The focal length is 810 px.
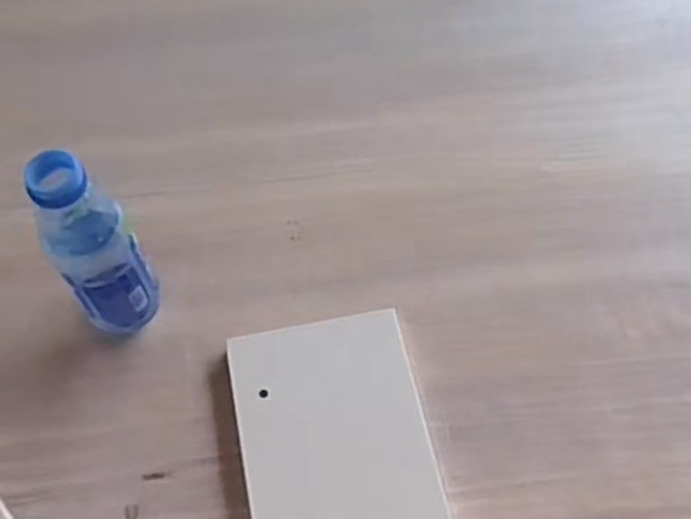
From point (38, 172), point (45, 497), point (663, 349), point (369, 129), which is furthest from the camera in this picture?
point (369, 129)

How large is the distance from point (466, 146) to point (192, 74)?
11.60 inches

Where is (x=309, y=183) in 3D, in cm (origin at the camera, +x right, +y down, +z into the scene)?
(-3.5, -7.4, 79.1)

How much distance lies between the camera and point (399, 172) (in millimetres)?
808

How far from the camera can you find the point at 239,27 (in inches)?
34.97

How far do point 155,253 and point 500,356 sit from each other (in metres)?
0.32

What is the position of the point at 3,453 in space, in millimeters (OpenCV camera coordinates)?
(-273, 155, 643)

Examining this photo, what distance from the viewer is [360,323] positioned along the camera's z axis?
69.2cm

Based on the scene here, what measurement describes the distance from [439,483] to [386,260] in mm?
222

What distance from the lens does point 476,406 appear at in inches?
26.75

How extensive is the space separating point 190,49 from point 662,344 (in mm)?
557

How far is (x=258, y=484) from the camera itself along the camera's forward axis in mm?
623

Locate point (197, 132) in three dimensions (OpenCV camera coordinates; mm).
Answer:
(-147, -127, 805)

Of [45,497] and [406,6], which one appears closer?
[45,497]

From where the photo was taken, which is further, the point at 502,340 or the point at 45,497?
the point at 502,340

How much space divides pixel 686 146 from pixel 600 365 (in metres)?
0.26

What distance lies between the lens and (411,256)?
76.4 centimetres

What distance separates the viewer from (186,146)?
0.80 m

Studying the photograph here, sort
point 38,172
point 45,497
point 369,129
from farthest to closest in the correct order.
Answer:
point 369,129 > point 45,497 > point 38,172

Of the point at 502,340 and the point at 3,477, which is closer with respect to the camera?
the point at 3,477

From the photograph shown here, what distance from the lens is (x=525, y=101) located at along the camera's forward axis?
2.743 feet

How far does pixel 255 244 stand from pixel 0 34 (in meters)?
0.40

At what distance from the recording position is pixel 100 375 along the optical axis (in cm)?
68.9
